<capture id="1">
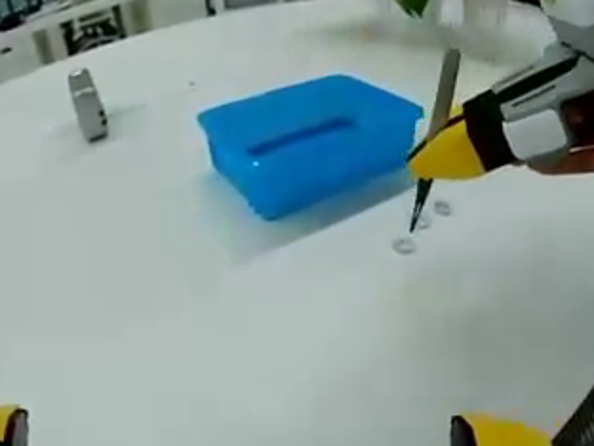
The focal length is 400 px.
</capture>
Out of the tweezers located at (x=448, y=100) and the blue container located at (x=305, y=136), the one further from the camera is the blue container.
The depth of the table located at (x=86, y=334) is 22.7cm.
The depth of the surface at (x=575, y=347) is 20.1cm.
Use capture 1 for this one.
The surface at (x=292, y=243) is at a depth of 28.8cm.
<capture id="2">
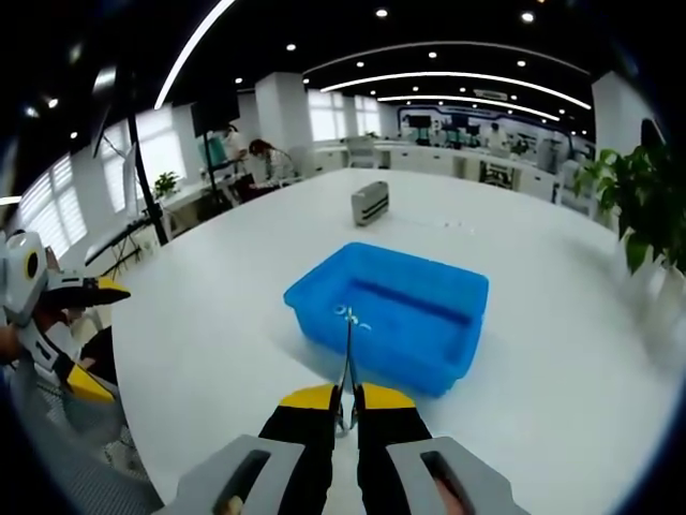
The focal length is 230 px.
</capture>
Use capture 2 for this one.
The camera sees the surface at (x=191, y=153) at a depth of 312.5cm.
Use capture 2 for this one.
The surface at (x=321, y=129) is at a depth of 476.5cm.
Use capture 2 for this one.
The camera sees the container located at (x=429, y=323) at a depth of 22.6cm.
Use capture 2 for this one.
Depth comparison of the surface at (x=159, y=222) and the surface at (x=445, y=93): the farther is the surface at (x=445, y=93).
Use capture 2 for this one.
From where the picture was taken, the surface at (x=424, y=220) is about 45.2cm away.
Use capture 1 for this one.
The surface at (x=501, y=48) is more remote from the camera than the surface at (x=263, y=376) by 49.0cm.
